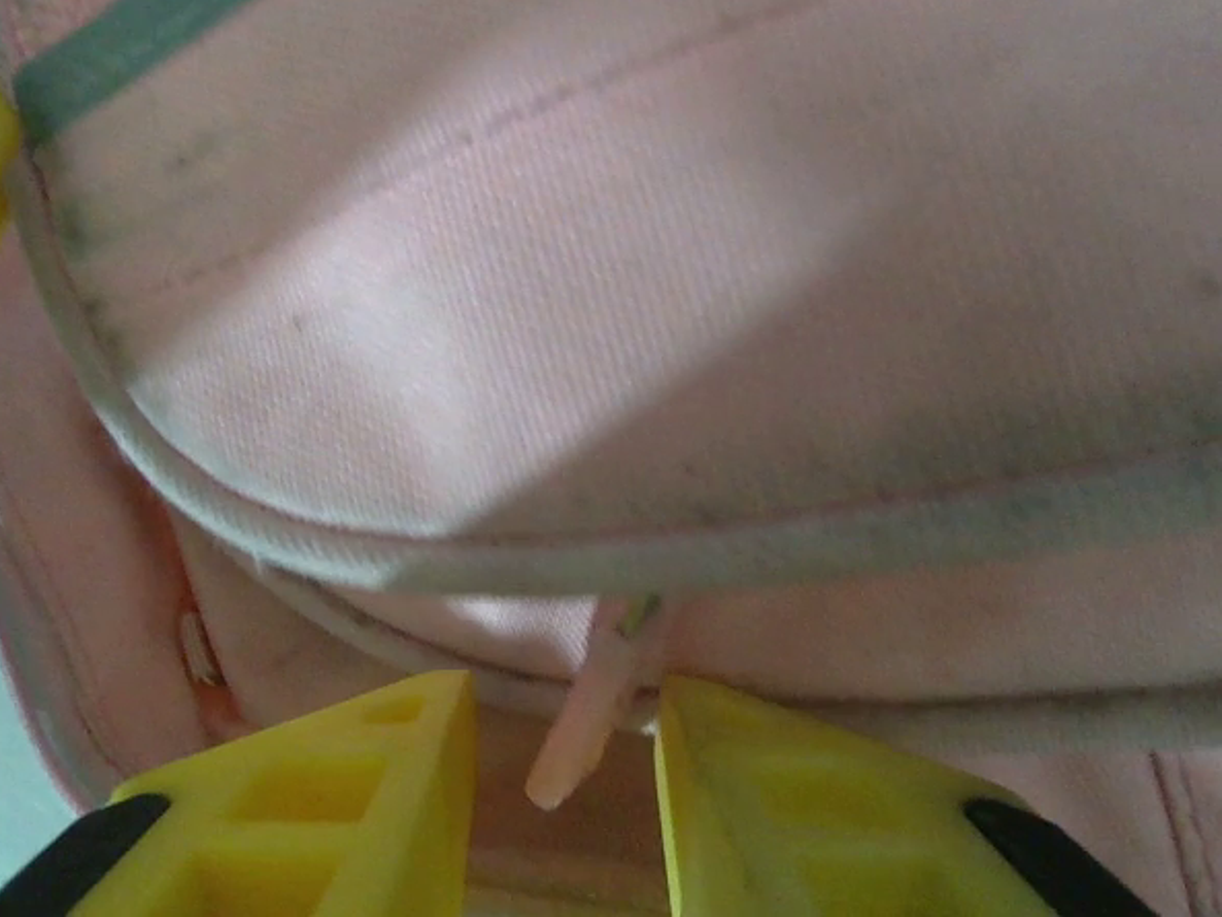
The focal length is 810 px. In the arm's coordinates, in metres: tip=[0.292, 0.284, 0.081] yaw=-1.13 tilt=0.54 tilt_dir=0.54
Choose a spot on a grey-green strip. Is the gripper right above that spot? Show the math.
Grey-green strip: pixel (56, 83)
Going straight down, the gripper lands at: (570, 711)
Gap right in the picture ≈ -0.051 m
Gap up in the picture ≈ 0.066 m
Picture right, in the arm's axes = (cos(yaw), sin(yaw)) = (cos(-1.13), sin(-1.13)) = (0.427, -0.904)
Picture up, in the arm's axes = (-sin(yaw), cos(yaw)) = (0.904, 0.427)
Move = gap right × picture right + gap up × picture up = -0.051 × (0.427, -0.904) + 0.066 × (0.904, 0.427) = (0.038, 0.074) m
New position = tip + move = (0.292, 0.284) + (0.038, 0.074) = (0.330, 0.358) m
Length of the move = √(0.038² + 0.074²) = 0.083 m
Lined up (within 0.02 m)? 0.083 ≥ 0.02, so no
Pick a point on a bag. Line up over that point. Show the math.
Bag: pixel (501, 279)
Going straight down, the gripper lands at: (570, 711)
Gap right in the picture ≈ -0.005 m
Gap up in the picture ≈ 0.044 m
Picture right, in the arm's axes = (cos(yaw), sin(yaw)) = (cos(-1.13), sin(-1.13)) = (0.427, -0.904)
Picture up, in the arm's axes = (-sin(yaw), cos(yaw)) = (0.904, 0.427)
Move = gap right × picture right + gap up × picture up = -0.005 × (0.427, -0.904) + 0.044 × (0.904, 0.427) = (0.038, 0.023) m
New position = tip + move = (0.292, 0.284) + (0.038, 0.023) = (0.330, 0.307) m
Length of the move = √(0.038² + 0.023²) = 0.044 m
Lined up before moving (within 0.02 m)? 0.044 ≥ 0.02, so no
